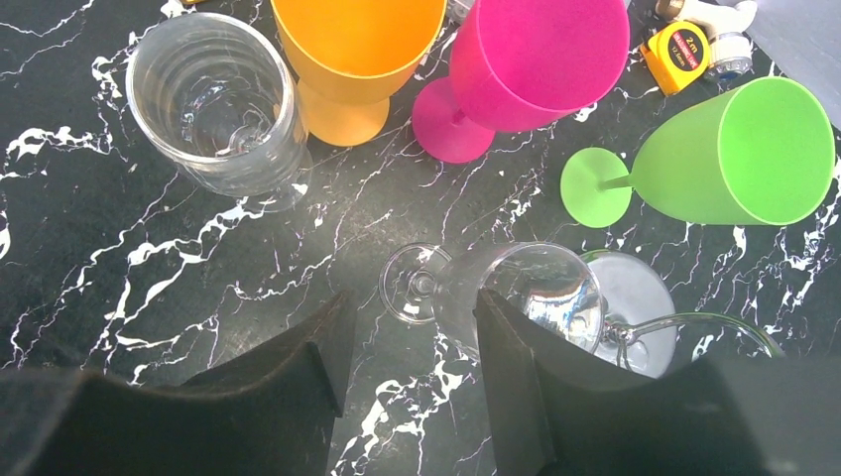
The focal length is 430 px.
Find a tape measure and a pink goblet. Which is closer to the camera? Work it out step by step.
Tape measure: pixel (675, 50), depth: about 39.8 cm
Pink goblet: pixel (539, 57), depth: about 26.6 cm
Comparison: 26.6 < 39.8
Answer: pink goblet
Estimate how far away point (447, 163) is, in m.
0.37
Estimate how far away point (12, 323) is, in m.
0.30
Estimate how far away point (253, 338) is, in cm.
33.4
